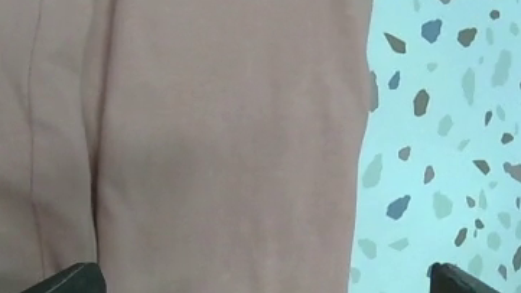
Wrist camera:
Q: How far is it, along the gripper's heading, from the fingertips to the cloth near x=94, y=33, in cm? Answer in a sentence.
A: Looking down the gripper's axis, the fingertips are behind the cloth near x=94, y=33 by 9.9 cm.
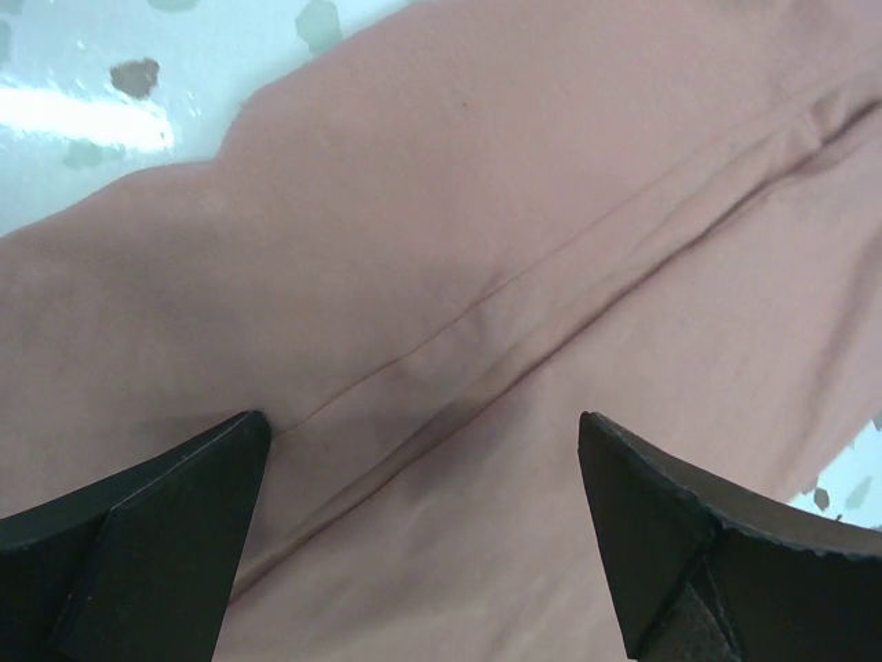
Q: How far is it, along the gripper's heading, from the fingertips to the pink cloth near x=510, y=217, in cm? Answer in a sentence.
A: Looking down the gripper's axis, the fingertips are behind the pink cloth near x=510, y=217 by 5.2 cm.
